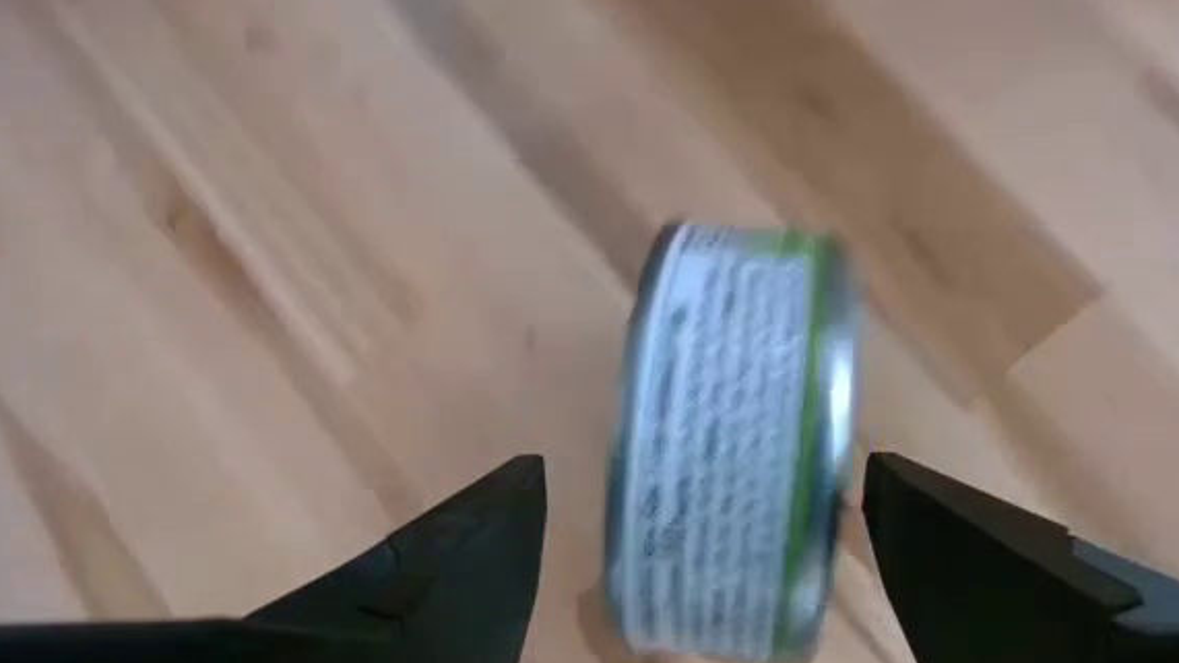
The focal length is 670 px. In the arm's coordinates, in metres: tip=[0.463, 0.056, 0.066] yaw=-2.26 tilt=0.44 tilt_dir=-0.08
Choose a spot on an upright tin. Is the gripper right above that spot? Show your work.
Upright tin: pixel (731, 474)
Where the gripper would land: (716, 480)
Gap right in the picture ≈ 0.005 m
Gap up in the picture ≈ 0.004 m
Picture right, in the arm's axes = (cos(yaw), sin(yaw)) = (cos(-2.26), sin(-2.26)) = (-0.636, -0.772)
Picture up, in the arm's axes = (-sin(yaw), cos(yaw)) = (0.772, -0.636)
Move = gap right × picture right + gap up × picture up = 0.005 × (-0.636, -0.772) + 0.004 × (0.772, -0.636) = (0.000, -0.006) m
Target = tip + move = (0.463, 0.056) + (0.000, -0.006) = (0.463, 0.050) m
Distance to move = √(0.000² + (-0.006)²) = 0.006 m
Lined up (within 0.02 m)? 0.006 < 0.02, so yes
